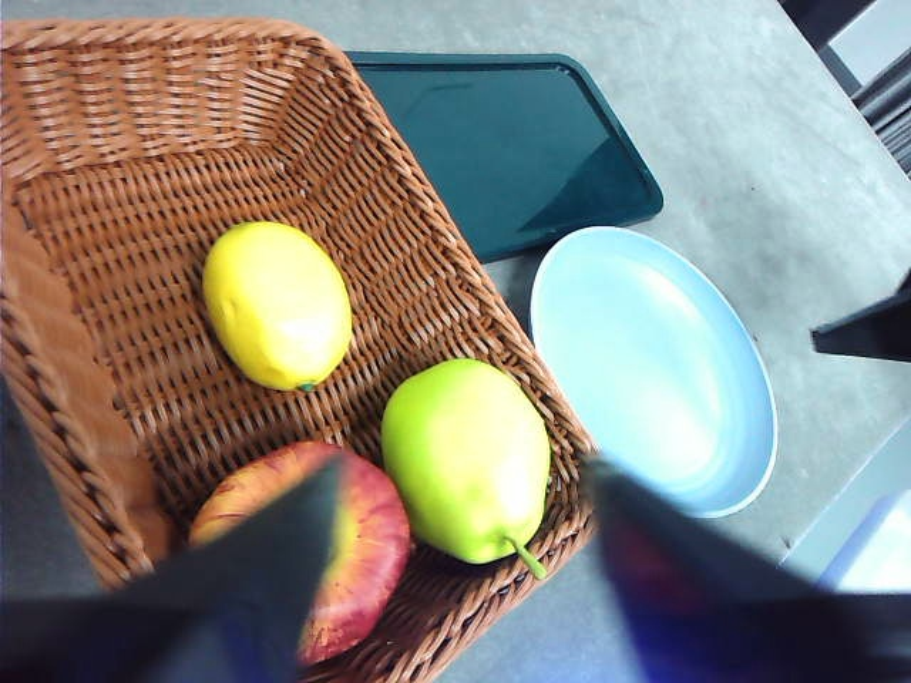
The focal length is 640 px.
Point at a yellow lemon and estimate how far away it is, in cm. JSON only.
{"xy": [279, 303], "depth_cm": 25.6}
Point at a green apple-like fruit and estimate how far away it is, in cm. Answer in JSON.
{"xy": [464, 456], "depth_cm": 24.8}
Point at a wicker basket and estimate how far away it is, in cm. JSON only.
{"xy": [141, 101], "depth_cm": 30.2}
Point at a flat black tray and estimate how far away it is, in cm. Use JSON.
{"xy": [498, 141], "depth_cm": 46.2}
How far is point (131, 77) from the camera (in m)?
0.292
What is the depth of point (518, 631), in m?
0.314
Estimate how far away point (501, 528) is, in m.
0.244
